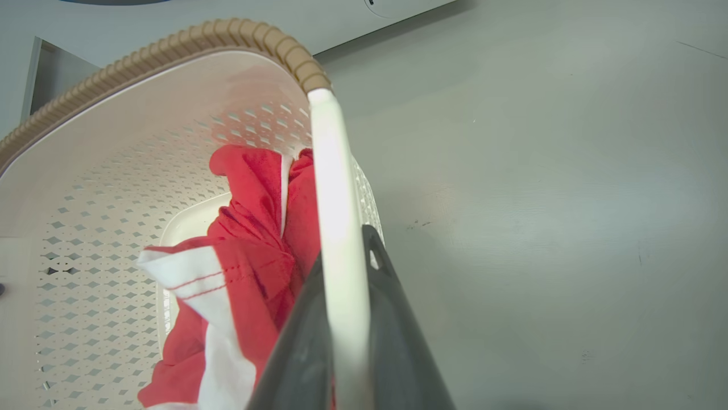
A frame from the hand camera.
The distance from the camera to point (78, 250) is 8.2 inches.
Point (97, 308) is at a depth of 8.5 inches.
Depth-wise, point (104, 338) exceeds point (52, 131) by 2.6 inches.
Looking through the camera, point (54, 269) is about 7.7 inches away.
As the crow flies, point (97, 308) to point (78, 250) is 1.9 inches.
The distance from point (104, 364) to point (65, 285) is 2.7 inches.
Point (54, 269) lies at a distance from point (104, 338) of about 2.5 inches.
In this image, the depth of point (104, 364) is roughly 8.2 inches.
